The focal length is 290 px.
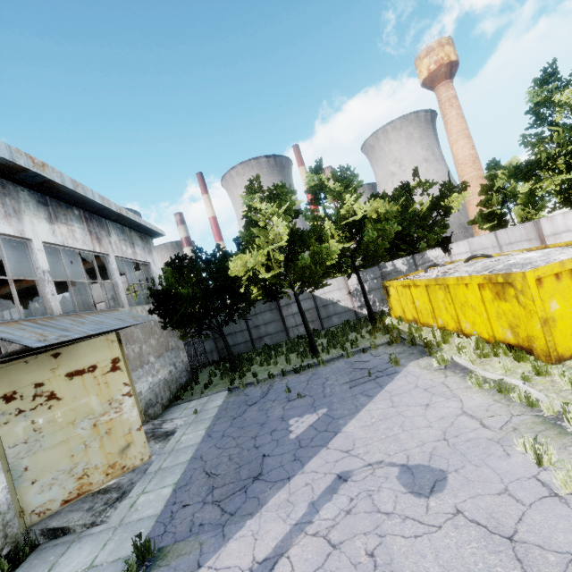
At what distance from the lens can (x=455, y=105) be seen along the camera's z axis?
191ft

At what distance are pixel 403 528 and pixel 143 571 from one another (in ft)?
14.2

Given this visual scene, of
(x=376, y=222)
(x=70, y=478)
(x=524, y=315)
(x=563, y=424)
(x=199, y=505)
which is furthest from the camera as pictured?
(x=376, y=222)

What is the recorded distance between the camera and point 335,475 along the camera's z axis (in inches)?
236

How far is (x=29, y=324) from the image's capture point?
785 centimetres

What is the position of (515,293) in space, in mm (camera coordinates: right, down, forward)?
(6619, 219, 8258)

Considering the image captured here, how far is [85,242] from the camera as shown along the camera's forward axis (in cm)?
1201

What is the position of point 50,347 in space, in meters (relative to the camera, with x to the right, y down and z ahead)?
(-7.23, 1.88, 8.78)

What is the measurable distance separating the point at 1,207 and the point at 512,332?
1608 cm

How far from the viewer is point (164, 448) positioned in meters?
9.87

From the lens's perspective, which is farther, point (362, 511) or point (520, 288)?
point (520, 288)

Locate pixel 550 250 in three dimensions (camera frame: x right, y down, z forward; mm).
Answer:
(9403, -1253, 10148)

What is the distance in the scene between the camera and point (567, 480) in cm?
420

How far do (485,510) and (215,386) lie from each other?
1364 centimetres

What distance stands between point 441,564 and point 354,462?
8.37ft

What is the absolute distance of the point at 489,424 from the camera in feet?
20.0

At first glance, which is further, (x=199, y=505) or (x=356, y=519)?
(x=199, y=505)

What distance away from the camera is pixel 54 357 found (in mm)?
7543

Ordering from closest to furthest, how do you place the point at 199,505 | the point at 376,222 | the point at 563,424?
the point at 563,424 < the point at 199,505 < the point at 376,222

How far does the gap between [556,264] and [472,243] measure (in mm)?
14013

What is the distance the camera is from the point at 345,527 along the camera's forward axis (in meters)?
4.71

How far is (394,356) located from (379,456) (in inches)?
257

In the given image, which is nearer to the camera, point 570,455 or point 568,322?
point 570,455
